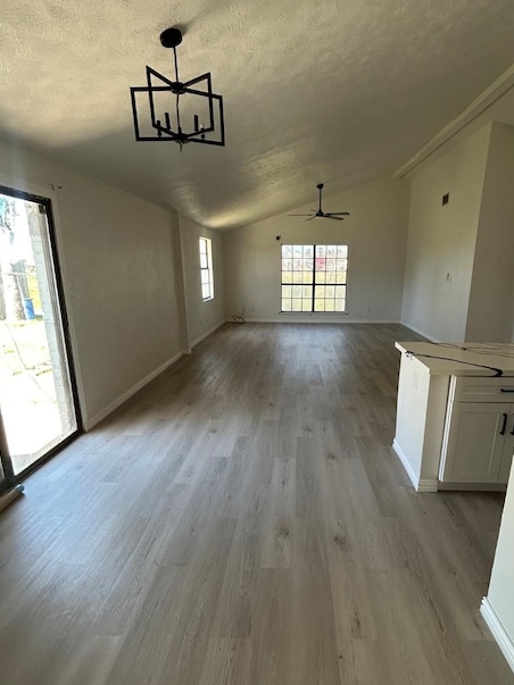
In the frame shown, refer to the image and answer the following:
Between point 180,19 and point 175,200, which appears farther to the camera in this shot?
point 175,200

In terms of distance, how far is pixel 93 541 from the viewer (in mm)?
2068

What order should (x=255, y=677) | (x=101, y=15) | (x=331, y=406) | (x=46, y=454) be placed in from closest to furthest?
(x=255, y=677)
(x=101, y=15)
(x=46, y=454)
(x=331, y=406)

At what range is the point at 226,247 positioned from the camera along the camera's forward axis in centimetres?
983

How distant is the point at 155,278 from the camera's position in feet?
17.5

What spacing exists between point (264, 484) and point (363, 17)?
290 centimetres

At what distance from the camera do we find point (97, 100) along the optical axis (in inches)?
98.8

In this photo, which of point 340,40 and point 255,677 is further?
point 340,40

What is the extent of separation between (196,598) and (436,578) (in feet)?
3.71

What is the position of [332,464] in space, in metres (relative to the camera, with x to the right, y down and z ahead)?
(0.58, 0.94, 2.75)

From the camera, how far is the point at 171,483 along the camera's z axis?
8.58 ft

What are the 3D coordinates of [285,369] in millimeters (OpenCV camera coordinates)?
(451, 432, 5481)

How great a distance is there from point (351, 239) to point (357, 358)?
14.4 feet

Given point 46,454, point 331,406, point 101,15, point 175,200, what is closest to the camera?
point 101,15

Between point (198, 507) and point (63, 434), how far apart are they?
1.69 meters

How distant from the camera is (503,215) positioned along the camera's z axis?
5395 millimetres

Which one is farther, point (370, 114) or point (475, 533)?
point (370, 114)

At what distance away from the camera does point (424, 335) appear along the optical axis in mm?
7765

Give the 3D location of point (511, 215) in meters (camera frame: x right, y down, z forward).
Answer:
(3.72, -1.82, 5.39)

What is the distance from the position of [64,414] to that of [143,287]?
199 centimetres

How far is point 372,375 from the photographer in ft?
16.7

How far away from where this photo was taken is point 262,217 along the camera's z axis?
8.96m

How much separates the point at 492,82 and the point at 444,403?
3934mm
